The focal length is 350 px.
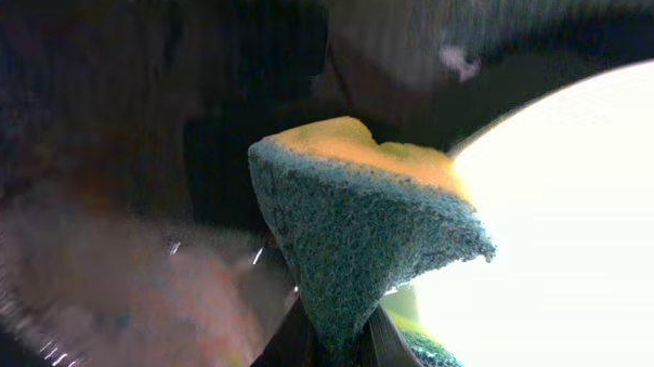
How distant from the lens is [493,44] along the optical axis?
0.105m

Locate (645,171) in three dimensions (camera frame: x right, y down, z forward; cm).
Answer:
(11.4, -0.4, 12.2)

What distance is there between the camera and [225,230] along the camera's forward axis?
11.3 centimetres

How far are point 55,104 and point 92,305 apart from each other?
6.6cm

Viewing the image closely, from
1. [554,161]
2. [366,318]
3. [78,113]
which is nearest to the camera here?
[366,318]

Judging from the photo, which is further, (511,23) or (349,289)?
(511,23)

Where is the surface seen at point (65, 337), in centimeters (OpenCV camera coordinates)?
(-8.8, 5.2, 12.0)

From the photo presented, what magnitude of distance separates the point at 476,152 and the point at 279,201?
0.231ft

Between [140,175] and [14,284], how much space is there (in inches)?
2.16

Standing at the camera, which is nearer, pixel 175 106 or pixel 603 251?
pixel 175 106

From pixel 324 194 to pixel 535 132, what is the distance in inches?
3.21

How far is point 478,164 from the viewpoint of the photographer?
0.116 meters

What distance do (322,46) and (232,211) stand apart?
56 mm

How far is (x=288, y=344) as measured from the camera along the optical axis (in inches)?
2.51

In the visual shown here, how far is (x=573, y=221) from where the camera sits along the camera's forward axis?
0.129 meters

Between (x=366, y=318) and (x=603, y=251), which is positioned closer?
(x=366, y=318)

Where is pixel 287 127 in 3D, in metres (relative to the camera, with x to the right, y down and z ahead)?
(-0.011, -0.016, 0.103)

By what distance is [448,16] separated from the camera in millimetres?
97

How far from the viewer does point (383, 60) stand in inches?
3.92

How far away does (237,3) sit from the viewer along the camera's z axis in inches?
3.54

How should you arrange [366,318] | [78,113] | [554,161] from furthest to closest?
[554,161]
[78,113]
[366,318]

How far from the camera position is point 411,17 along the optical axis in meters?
0.096

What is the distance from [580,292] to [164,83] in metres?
0.173
